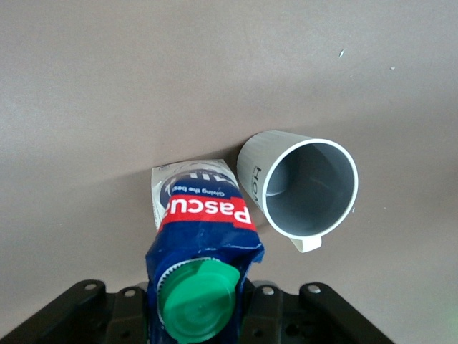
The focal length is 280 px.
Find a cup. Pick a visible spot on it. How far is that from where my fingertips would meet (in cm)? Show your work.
Where the fingertips would meet: at (213, 280), depth ≈ 16.4 cm
Cup: at (301, 178), depth ≈ 29.9 cm
Ahead = object depth − fingertip depth = 29.9 − 16.4 = 13.5 cm
Right of the fingertips ≈ 8.6 cm
Down from the fingertips ≈ -5.8 cm
Distance = √(ahead² + right² + down²) = √(13.5² + 8.6² + (-5.8)²) = 17.0 cm
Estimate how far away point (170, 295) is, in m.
0.101
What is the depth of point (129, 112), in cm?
26.4
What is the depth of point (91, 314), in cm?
9.9
